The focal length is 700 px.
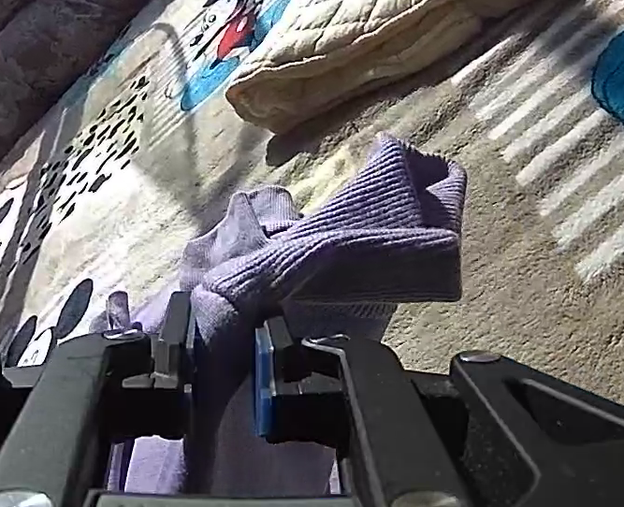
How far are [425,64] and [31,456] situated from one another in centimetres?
41.2

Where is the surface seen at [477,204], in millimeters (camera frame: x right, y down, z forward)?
(81, -22, 334)

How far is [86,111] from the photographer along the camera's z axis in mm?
1080

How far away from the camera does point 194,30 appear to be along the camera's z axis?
0.916 m

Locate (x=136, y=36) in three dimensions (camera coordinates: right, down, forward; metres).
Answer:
(-0.316, -0.391, 1.192)

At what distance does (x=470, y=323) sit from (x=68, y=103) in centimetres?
113.4

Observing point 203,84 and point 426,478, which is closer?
point 426,478

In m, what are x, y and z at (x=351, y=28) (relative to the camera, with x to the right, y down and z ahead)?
(0.029, -0.154, 0.464)

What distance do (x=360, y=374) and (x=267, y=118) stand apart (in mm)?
445

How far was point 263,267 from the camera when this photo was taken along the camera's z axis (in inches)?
5.06

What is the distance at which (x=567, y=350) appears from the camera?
25.2cm

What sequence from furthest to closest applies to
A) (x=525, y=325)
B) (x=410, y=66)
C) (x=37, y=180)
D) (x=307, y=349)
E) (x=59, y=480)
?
(x=37, y=180), (x=410, y=66), (x=525, y=325), (x=307, y=349), (x=59, y=480)

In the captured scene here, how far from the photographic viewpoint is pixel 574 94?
326 millimetres

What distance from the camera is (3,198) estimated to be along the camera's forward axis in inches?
45.31

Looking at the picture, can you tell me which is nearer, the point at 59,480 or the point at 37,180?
the point at 59,480

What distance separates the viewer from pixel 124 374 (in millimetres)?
93

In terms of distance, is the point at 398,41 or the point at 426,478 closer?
the point at 426,478

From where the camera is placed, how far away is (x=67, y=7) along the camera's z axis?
1.378 metres

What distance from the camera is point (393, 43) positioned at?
451 mm

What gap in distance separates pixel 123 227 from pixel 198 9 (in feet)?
1.556

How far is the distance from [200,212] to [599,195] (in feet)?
1.088

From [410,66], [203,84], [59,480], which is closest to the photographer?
[59,480]

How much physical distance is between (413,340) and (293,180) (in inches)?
7.58
